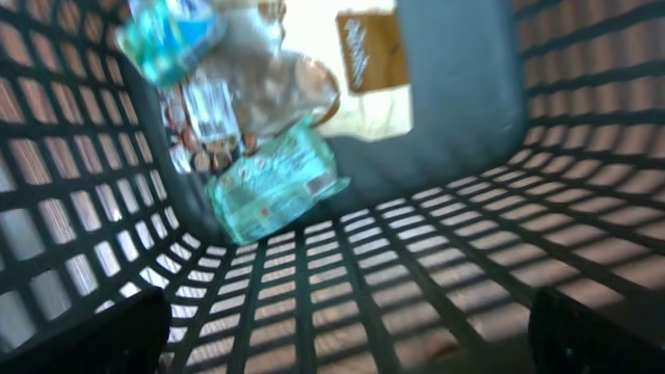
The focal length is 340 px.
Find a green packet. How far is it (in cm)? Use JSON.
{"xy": [275, 183], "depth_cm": 30.9}
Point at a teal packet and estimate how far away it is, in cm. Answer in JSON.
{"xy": [177, 29], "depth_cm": 25.9}
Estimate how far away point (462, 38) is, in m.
0.330
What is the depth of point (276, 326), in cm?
19.7
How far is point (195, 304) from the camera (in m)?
0.236
